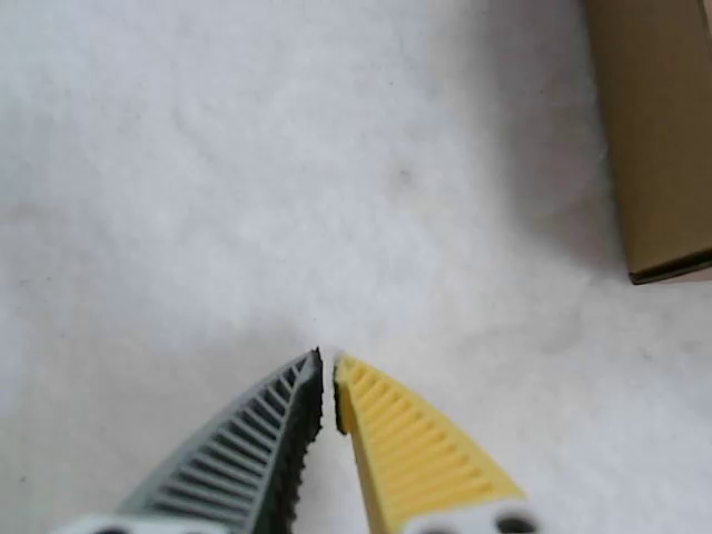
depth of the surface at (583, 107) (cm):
15.7
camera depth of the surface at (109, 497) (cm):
14.4
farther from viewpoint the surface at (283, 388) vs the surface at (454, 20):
surface at (454, 20)
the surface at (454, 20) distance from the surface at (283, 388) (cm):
12.9
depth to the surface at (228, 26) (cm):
16.8
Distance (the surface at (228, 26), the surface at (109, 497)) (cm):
15.1
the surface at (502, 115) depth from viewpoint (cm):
15.8
